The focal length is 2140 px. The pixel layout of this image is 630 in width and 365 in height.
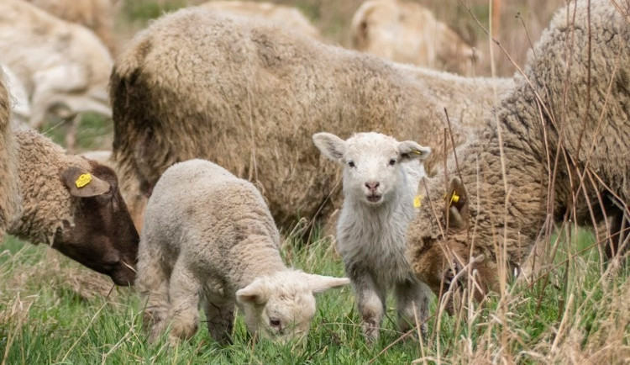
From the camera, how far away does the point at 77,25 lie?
31.5 meters

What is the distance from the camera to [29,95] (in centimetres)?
2852

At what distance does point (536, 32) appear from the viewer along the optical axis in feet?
82.0

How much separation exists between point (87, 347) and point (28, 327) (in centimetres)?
58

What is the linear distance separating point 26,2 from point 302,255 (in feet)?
52.5

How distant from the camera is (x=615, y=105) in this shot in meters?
11.6

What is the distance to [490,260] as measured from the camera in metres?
11.8

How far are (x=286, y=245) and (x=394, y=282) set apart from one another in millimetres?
3162

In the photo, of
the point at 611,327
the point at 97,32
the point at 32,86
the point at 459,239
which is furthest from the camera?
the point at 97,32

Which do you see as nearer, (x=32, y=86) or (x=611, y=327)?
(x=611, y=327)

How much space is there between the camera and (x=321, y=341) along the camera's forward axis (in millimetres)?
11250

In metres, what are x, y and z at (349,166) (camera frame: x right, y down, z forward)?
(0.20, -0.09, 12.42)

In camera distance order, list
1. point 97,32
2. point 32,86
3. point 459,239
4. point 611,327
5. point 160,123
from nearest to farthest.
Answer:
point 611,327 → point 459,239 → point 160,123 → point 32,86 → point 97,32

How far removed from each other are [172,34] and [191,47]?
20cm

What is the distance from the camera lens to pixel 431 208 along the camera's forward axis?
11.9 meters

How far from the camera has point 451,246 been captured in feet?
38.4

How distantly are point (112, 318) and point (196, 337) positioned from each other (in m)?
0.52

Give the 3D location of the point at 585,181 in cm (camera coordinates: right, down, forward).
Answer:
(149, -1, 1180)

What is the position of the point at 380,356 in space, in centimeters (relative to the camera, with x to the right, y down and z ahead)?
(33, 87, 1073)

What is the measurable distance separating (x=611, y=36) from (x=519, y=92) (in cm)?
76

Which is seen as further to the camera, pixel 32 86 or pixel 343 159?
pixel 32 86

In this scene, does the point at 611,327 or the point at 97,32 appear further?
the point at 97,32

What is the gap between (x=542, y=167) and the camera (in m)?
11.6
